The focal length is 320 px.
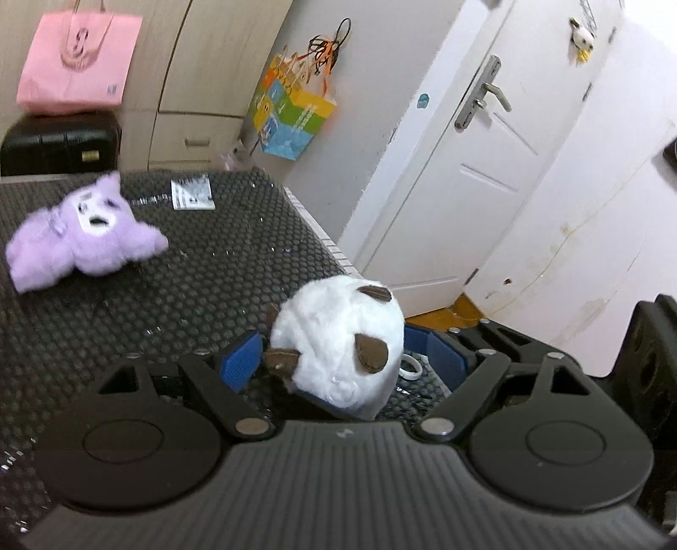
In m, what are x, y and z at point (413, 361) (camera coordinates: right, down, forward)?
(0.053, 0.076, 0.227)

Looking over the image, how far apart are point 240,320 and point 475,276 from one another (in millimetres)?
1507

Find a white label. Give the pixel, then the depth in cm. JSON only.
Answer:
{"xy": [192, 194], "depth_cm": 26.8}

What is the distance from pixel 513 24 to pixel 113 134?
104.5 centimetres

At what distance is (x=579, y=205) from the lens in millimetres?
1096

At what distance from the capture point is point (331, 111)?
745 millimetres

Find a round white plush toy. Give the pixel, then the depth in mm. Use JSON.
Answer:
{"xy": [339, 334], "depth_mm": 141}

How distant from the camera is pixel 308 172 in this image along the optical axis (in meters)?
0.83

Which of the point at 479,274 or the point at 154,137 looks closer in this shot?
the point at 154,137

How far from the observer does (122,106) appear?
0.70 m

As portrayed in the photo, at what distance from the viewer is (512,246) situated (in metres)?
1.35

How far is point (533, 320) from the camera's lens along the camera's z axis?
4.274ft

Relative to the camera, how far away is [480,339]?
180mm

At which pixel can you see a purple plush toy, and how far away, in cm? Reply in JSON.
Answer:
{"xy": [84, 236], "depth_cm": 14.3}

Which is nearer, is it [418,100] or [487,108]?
[418,100]

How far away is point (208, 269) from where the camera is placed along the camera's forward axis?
21.6 cm

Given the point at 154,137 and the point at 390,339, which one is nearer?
the point at 390,339

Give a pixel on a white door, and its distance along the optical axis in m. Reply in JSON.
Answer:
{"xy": [464, 169], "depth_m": 0.837}

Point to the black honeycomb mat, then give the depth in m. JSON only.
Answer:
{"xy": [191, 296], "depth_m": 0.191}

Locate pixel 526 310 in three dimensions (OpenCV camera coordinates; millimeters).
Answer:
(885, 237, 1328)

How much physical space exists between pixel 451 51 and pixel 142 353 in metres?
0.72

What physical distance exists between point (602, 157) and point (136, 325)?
158.7 cm
